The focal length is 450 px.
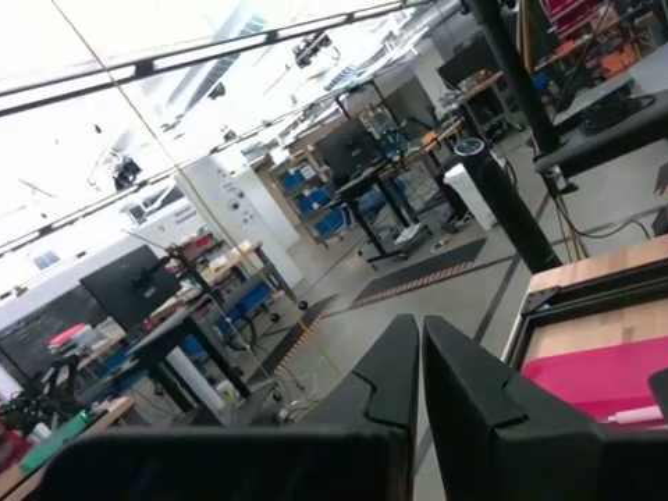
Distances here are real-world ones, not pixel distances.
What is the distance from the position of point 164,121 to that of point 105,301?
2.92 m

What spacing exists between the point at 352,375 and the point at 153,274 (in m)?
3.40

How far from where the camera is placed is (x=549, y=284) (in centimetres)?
77.3

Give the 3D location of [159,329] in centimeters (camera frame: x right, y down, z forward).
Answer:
(-117.3, 53.4, 316.8)

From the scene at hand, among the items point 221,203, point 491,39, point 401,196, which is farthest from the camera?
point 221,203

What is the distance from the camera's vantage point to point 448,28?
523.0 cm

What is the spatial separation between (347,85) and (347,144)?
127.4 centimetres

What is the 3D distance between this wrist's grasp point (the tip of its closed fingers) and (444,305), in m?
3.16

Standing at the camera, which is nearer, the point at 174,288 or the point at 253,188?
the point at 174,288

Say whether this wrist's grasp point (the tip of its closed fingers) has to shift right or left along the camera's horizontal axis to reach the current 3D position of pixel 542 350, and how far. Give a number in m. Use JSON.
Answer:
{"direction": "right", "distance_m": 0.287}

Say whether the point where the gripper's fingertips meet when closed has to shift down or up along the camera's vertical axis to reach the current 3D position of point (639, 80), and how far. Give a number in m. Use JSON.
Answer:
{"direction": "up", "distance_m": 0.391}

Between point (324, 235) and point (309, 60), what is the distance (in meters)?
2.13

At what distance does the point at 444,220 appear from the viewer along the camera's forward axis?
465.4cm

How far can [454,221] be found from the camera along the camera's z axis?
14.967 feet

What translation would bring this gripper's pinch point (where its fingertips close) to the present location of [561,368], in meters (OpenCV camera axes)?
(0.250, 0.120, 0.402)

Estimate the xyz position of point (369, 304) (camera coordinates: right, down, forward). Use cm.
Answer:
(33.0, 48.7, 408.8)

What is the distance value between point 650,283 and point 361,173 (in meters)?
4.17

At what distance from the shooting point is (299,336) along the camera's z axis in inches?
171.87

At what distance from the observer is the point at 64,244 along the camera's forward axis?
4769 millimetres

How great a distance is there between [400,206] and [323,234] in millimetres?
1335

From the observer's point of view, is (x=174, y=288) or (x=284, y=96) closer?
(x=174, y=288)

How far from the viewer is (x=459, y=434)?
0.234 feet

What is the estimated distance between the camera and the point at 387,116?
534.3 cm

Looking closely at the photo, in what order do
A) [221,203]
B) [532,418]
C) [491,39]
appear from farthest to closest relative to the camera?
[221,203] > [491,39] > [532,418]

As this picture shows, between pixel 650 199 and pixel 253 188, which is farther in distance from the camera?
pixel 253 188

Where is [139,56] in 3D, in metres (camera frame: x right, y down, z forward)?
(-1.173, -1.182, 2.863)

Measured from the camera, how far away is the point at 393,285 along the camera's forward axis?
4125 mm
